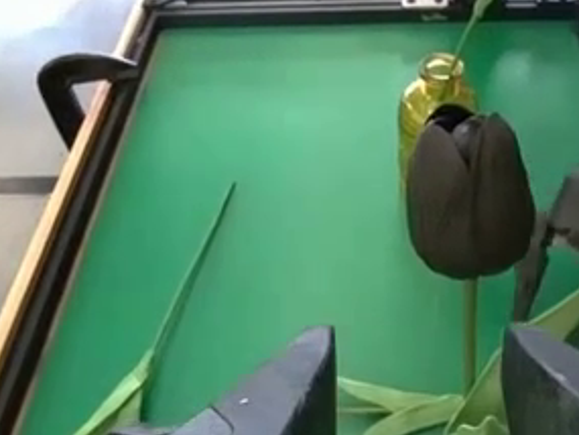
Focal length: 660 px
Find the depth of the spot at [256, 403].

7.5 cm or so.

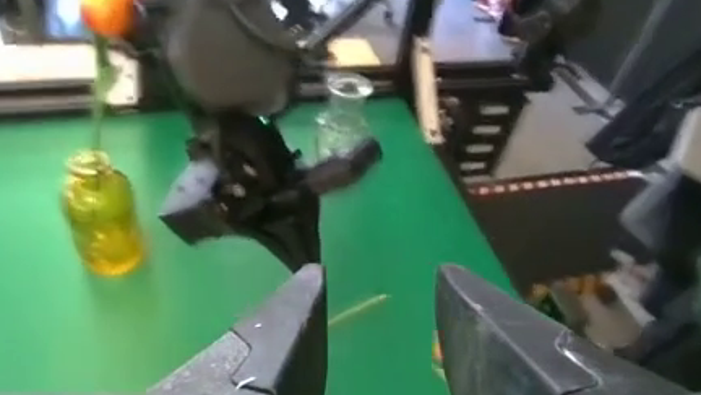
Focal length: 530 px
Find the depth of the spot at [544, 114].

245.0 cm or so.

